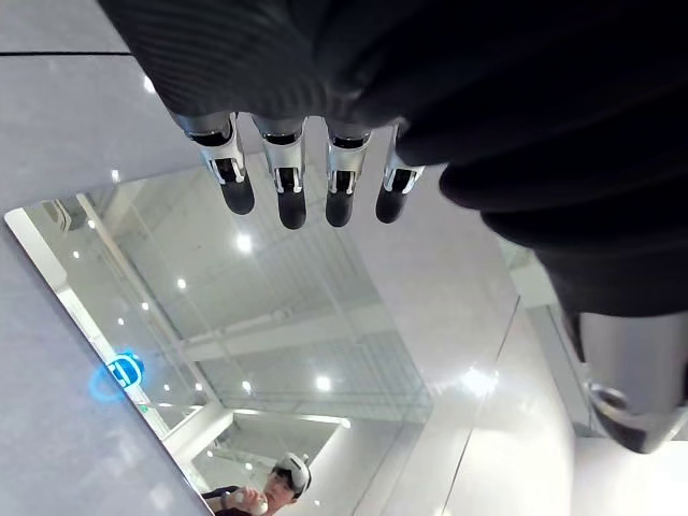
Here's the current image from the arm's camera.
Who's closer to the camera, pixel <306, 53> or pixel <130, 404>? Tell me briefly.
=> Closer: pixel <306, 53>
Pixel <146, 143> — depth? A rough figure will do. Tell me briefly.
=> Around 61 cm.
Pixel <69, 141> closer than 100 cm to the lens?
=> yes
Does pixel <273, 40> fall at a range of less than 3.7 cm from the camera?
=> no
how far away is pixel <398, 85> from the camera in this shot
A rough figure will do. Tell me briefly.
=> Pixel <398, 85> sits about 6 cm away.
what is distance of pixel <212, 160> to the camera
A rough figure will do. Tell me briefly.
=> Approximately 13 cm.
